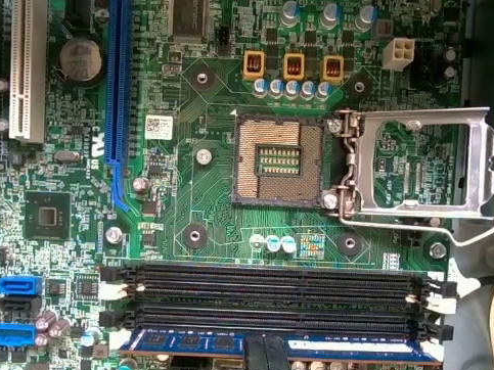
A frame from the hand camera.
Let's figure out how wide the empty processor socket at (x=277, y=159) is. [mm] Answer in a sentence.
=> The empty processor socket at (x=277, y=159) has a width of 39 mm.
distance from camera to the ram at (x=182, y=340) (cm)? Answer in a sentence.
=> The range from the camera to the ram at (x=182, y=340) is 18.5 cm.
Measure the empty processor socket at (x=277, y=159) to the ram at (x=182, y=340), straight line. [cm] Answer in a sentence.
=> Going straight from the empty processor socket at (x=277, y=159) to the ram at (x=182, y=340) covers 9.6 cm.
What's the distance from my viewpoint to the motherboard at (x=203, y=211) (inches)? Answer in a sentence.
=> The z-distance from the camera to the motherboard at (x=203, y=211) is 7.7 in.
